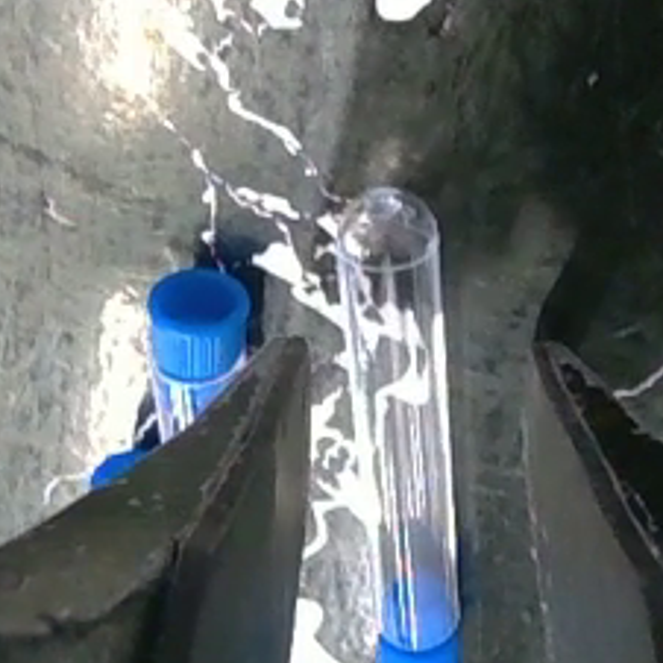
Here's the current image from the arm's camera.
> If the tube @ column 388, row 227 rolls and bumps the blue cap @ column 198, row 306, does the blue cap @ column 198, row 306 get pushed right or left as the camera sees it?
left
> Nudge the blue cap @ column 198, row 306 a little rightward in the picture: are the tube and the blue cap @ column 198, row 306 then closer together or further apart?
closer together
